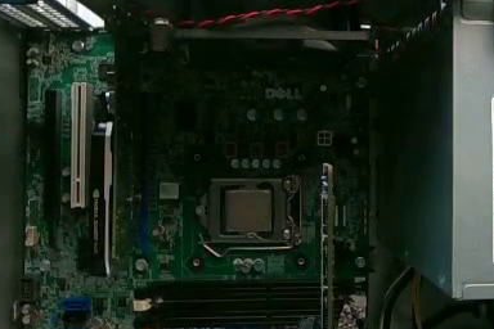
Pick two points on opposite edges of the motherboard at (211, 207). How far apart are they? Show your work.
Actual size: about 24.3 cm
Edges: (28, 202), (370, 213)
Apparent size = sqrt((370 - 28)^2 + (213 - 202)^2) = 342 px
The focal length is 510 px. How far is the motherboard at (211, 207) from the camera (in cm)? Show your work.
Depth = focal length * actual size / apparent size = 510 * 24.3 / 342 = 36.2 cm
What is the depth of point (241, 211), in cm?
36.3
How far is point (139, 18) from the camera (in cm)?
32.5
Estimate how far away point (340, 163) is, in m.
0.375
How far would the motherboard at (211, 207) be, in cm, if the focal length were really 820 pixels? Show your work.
Depth = focal length * actual size / apparent size = 820 * 24.3 / 342 = 58.3 cm
